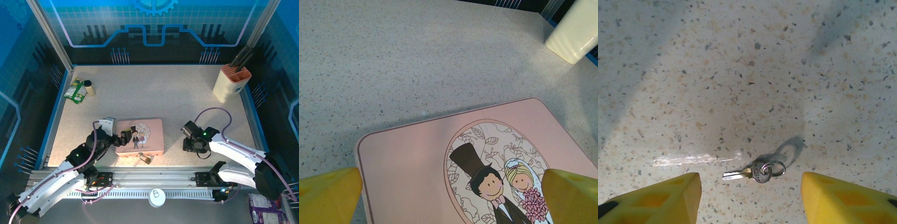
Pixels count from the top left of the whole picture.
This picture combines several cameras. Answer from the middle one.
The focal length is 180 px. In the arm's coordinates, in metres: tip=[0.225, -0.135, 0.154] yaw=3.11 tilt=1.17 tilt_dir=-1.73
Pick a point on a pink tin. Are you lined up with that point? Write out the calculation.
Pink tin: at (407, 159)
Going straight down, the gripper lands at: (427, 203)
Offset right in the image ~ -0.020 m
Offset up in the image ~ 0.033 m
Image right, in the arm's axes = (cos(yaw), sin(yaw)) = (cos(3.11), sin(3.11)) = (-1.000, 0.032)
Image up, in the arm's axes = (-sin(yaw), cos(yaw)) = (-0.032, -1.000)
Move = offset right * image right + offset up * image up = -0.020 * (-1.000, 0.032) + 0.033 * (-0.032, -1.000) = (0.019, -0.034) m
New position = tip + move = (0.225, -0.135) + (0.019, -0.034) = (0.244, -0.169) m
Length of the move = sqrt(0.019**2 + (-0.034)**2) = 0.039 m
Lined up (within 0.02 m)? 0.039 >= 0.02, so no
